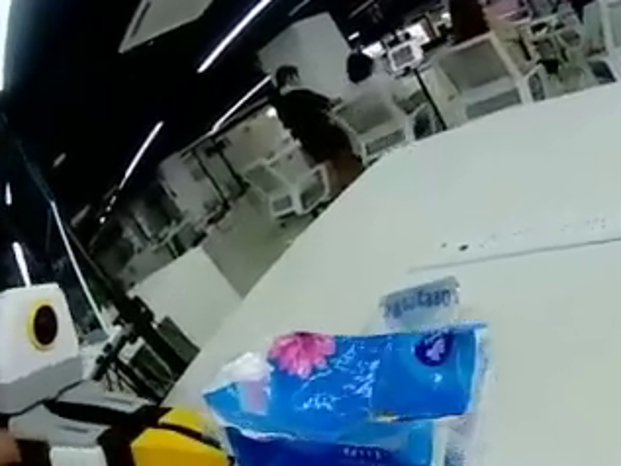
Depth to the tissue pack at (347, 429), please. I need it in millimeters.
137 mm.
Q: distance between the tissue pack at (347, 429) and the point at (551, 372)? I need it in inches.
Straight line: 7.0 in.
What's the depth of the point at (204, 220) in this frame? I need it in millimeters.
Depth: 5828 mm.
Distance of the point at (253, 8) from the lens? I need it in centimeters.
The depth is 442.1 cm.
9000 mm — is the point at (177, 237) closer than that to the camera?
yes
